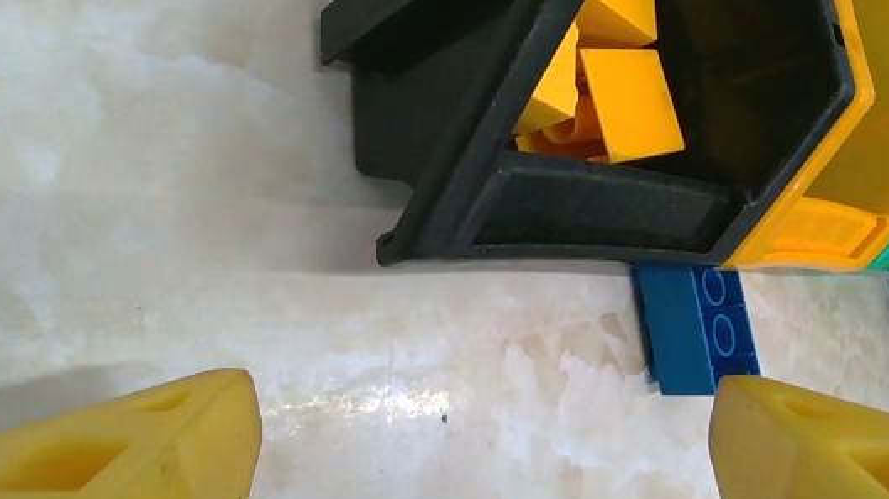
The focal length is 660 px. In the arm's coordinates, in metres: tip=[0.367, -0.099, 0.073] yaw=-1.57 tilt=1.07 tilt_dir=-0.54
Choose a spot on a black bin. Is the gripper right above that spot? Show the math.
Black bin: pixel (441, 27)
Where the gripper would land: (287, 414)
Offset right in the picture: about 0.003 m
Offset up in the picture: about 0.073 m
Picture right, in the arm's axes = (cos(yaw), sin(yaw)) = (cos(-1.57), sin(-1.57)) = (0.001, -1.000)
Picture up, in the arm's axes = (-sin(yaw), cos(yaw)) = (1.000, 0.001)
Move = offset right * picture right + offset up * picture up = 0.003 * (0.001, -1.000) + 0.073 * (1.000, 0.001) = (0.073, -0.003) m
Goal = tip + move = (0.367, -0.099) + (0.073, -0.003) = (0.440, -0.102) m
Length of the move = sqrt(0.073^2 + (-0.003)^2) = 0.073 m
Lined up (within 0.02 m)? 0.073 >= 0.02, so no
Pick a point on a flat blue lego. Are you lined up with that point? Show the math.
Flat blue lego: pixel (701, 325)
Where the gripper would land: (287, 414)
Offset right in the picture: about 0.121 m
Offset up in the picture: about 0.029 m
Picture right, in the arm's axes = (cos(yaw), sin(yaw)) = (cos(-1.57), sin(-1.57)) = (0.001, -1.000)
Picture up, in the arm's axes = (-sin(yaw), cos(yaw)) = (1.000, 0.001)
Move = offset right * picture right + offset up * picture up = 0.121 * (0.001, -1.000) + 0.029 * (1.000, 0.001) = (0.029, -0.121) m
Goal = tip + move = (0.367, -0.099) + (0.029, -0.121) = (0.396, -0.220) m
Length of the move = sqrt(0.029^2 + (-0.121)^2) = 0.124 m
Lined up (within 0.02 m)? 0.124 >= 0.02, so no
